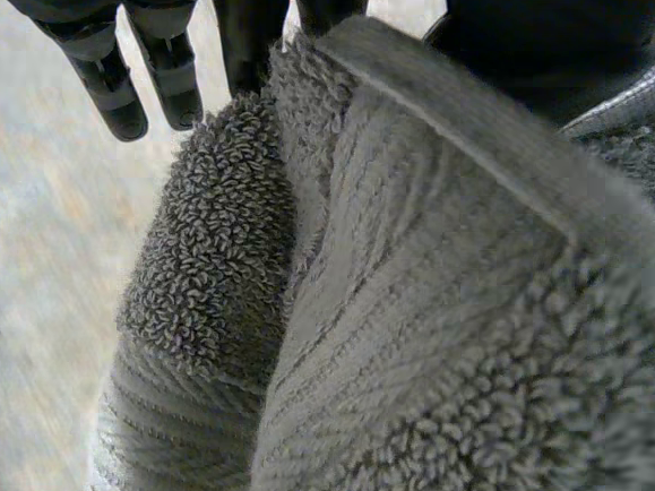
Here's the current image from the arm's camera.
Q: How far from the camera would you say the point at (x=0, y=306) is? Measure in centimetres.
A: Depth: 57.9 centimetres.
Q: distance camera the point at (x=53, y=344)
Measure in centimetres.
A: Estimated at 59.5 centimetres.
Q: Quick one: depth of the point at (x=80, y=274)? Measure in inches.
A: I'd say 23.9 inches.
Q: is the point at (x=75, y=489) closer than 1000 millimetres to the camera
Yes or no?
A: Yes
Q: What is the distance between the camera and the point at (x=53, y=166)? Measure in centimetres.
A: It's 59.9 centimetres away.
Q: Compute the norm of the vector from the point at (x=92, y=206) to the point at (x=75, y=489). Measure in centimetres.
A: About 39.5 centimetres.
